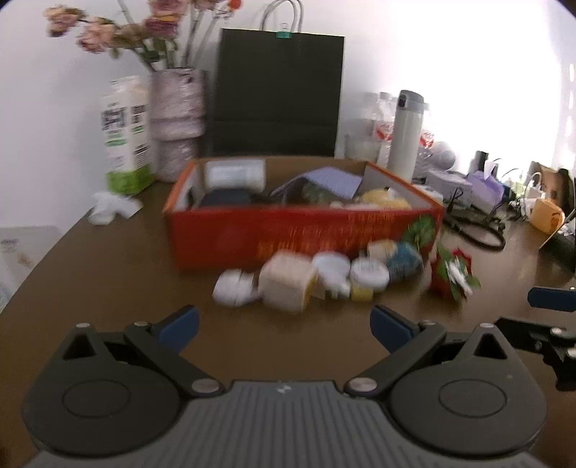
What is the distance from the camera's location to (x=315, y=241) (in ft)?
0.915

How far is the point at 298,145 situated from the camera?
0.518 m

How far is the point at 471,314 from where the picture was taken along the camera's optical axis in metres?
0.231

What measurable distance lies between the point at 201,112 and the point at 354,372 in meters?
0.515

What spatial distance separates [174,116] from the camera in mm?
448

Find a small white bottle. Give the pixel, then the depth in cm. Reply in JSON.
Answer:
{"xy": [234, 288], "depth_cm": 22.9}

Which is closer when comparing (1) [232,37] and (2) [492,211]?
(1) [232,37]

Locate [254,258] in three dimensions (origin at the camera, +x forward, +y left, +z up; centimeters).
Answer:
(27.6, 3.1, -1.8)

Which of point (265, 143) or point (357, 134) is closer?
point (265, 143)

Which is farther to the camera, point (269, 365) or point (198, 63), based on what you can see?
point (198, 63)

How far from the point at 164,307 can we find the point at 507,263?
486 mm

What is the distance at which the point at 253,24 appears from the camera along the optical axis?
1.510 feet

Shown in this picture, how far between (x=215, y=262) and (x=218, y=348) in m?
0.099

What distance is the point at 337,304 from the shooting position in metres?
0.244

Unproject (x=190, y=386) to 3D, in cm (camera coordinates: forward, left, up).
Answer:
(5.7, 2.4, -3.6)

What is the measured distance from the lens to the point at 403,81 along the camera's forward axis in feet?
1.839

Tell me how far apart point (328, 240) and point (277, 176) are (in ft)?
0.736

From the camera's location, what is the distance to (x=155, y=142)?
0.487 metres
